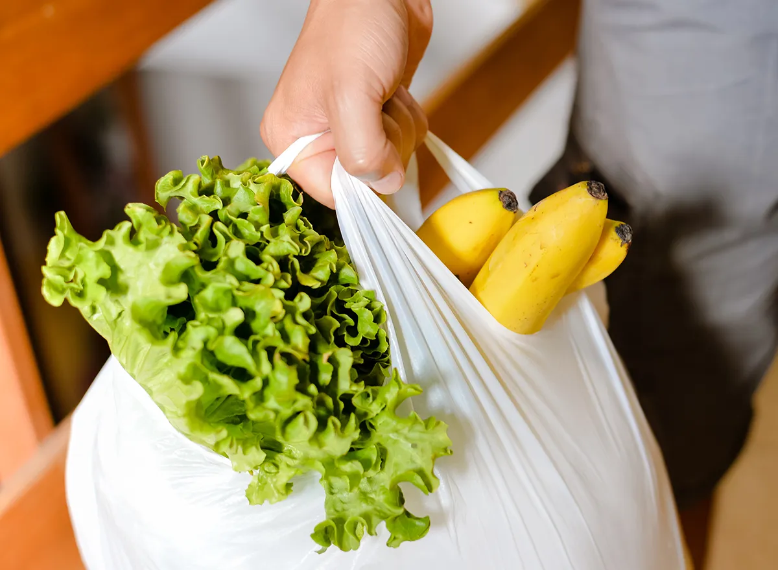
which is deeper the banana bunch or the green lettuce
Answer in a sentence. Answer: It would be the banana bunch.
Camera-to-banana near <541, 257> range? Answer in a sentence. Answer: I'd say 22.0 in.
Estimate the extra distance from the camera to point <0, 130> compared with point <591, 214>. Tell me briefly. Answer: Around 4.5 in, I think.
